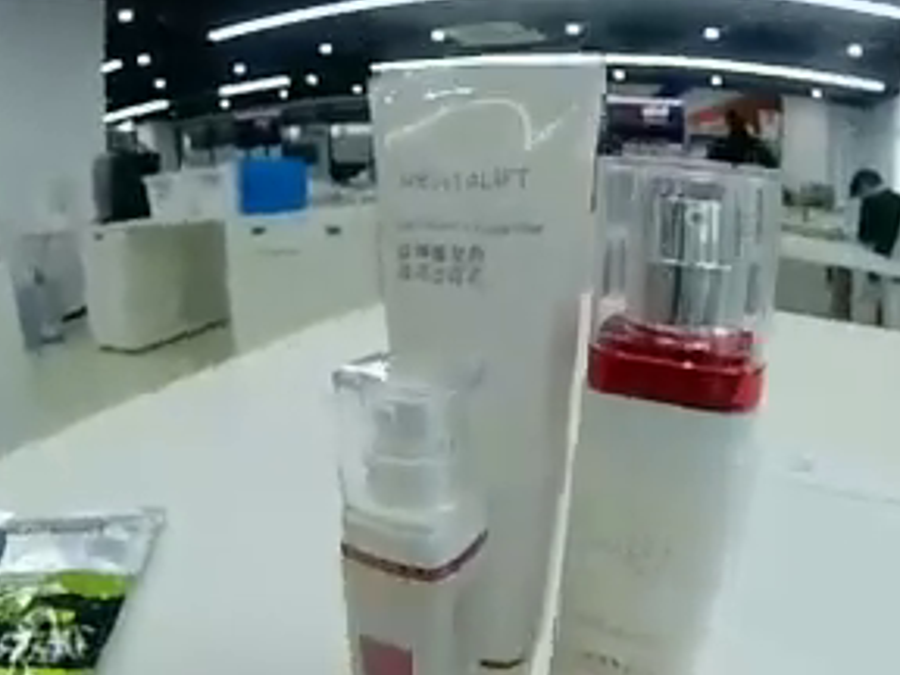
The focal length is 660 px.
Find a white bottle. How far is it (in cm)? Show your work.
Position in the image: (414, 523)
Opposite edges: (345, 575), (473, 570)
Size in pixels = √((473 − 345)² + (575 − 570)²) = 128 px
True size ≈ 2.8 cm
Depth = focal length × true size ÷ size in pixels = 660 × 2.8 ÷ 128 = 14.4 cm
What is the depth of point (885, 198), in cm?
276.5
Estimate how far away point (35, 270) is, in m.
3.89
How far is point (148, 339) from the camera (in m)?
3.40
